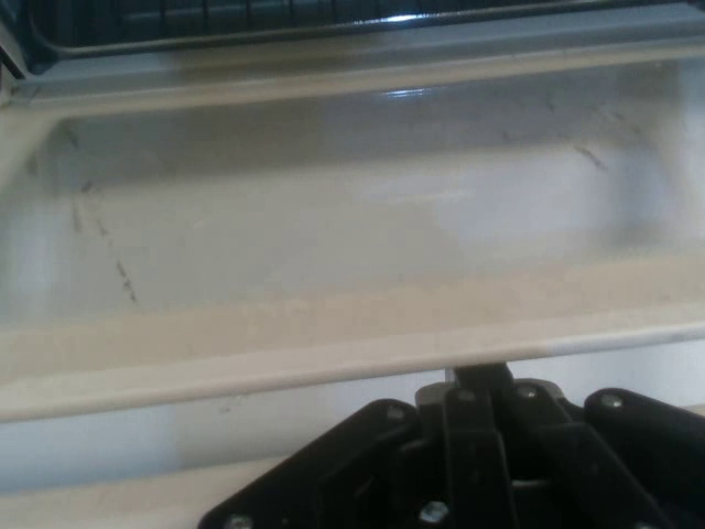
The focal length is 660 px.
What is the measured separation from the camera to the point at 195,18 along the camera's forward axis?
40.4 cm

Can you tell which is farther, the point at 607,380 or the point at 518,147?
the point at 518,147

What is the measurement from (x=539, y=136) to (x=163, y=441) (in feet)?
0.876

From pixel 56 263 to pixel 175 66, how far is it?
12.5 centimetres

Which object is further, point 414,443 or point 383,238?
point 383,238

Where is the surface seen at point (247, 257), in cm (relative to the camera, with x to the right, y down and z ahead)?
(-5.8, -0.3, 36.6)

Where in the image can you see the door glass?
(332, 220)

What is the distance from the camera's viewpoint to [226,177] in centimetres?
38.3

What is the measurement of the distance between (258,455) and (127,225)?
147 millimetres

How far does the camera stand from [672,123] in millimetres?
396

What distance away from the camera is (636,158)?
0.388 m

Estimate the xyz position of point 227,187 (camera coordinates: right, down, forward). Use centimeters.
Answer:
(-7.2, -4.3, 38.1)

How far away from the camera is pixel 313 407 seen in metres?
0.339

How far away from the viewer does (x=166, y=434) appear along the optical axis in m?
0.331

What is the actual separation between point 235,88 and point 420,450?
298 millimetres

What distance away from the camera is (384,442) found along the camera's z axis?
126 millimetres

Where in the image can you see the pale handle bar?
(220, 368)

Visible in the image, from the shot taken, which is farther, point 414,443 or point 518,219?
point 518,219

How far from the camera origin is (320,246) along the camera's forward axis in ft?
1.207
